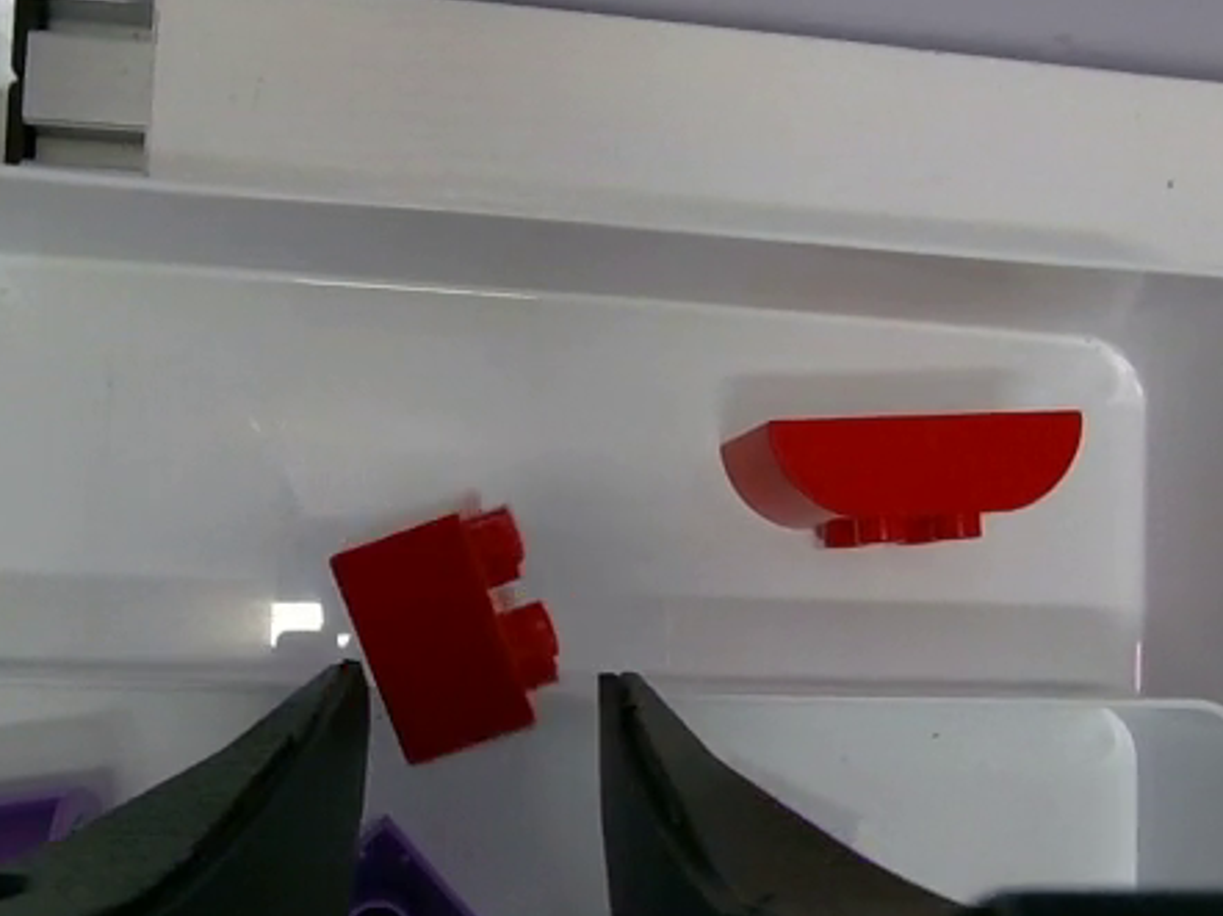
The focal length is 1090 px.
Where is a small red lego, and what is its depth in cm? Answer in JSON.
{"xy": [455, 657], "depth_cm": 17.2}
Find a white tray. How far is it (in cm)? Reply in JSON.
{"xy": [98, 413], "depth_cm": 21.6}
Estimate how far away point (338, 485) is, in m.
0.221
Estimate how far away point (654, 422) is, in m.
0.229
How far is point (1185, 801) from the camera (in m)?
0.222
